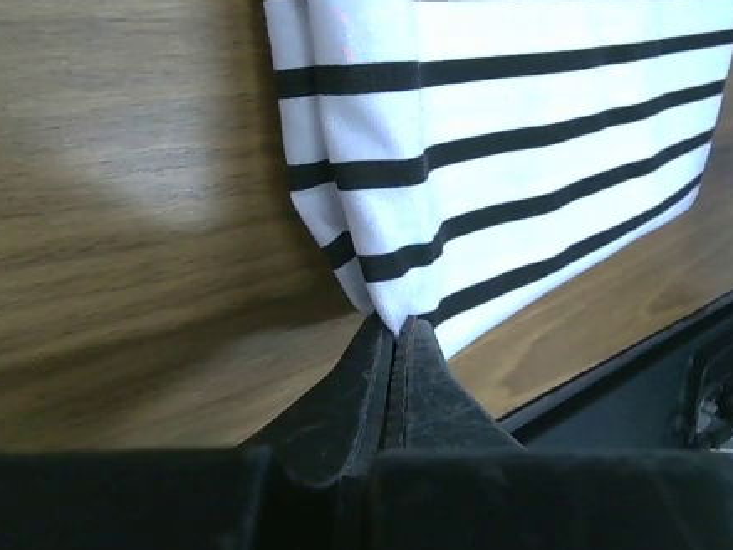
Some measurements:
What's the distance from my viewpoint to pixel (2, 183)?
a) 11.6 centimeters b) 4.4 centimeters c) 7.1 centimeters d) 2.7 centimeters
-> a) 11.6 centimeters
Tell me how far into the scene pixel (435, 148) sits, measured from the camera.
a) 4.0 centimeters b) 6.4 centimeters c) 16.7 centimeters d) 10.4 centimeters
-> c) 16.7 centimeters
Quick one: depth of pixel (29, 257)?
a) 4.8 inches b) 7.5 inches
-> a) 4.8 inches
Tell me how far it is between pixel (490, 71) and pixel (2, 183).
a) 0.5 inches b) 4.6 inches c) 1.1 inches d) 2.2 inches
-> b) 4.6 inches
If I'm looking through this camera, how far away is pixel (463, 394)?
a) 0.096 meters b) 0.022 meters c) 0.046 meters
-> a) 0.096 meters
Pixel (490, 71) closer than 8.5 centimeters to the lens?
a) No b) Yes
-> a) No
